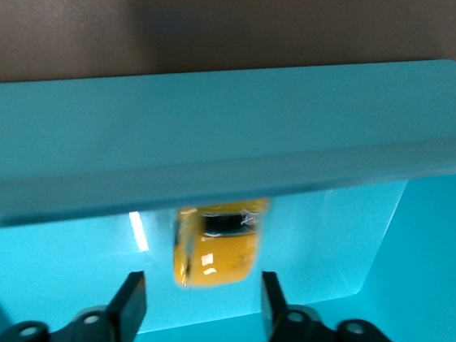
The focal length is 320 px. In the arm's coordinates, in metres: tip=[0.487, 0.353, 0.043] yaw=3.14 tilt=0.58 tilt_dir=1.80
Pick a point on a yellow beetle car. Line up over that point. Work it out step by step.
Yellow beetle car: at (213, 244)
Where the gripper would land: (200, 265)
Gap right in the picture ≈ 0.008 m
Gap up in the picture ≈ 0.014 m
Picture right, in the arm's axes = (cos(yaw), sin(yaw)) = (cos(3.14), sin(3.14)) = (-1.000, 0.002)
Picture up, in the arm's axes = (-sin(yaw), cos(yaw)) = (-0.002, -1.000)
Move = gap right * picture right + gap up * picture up = 0.008 * (-1.000, 0.002) + 0.014 * (-0.002, -1.000) = (-0.008, -0.014) m
New position = tip + move = (0.487, 0.353) + (-0.008, -0.014) = (0.479, 0.339) m
Distance to move = sqrt((-0.008)^2 + (-0.014)^2) = 0.016 m
Lined up before the move (within 0.02 m)? 0.016 < 0.02, so yes
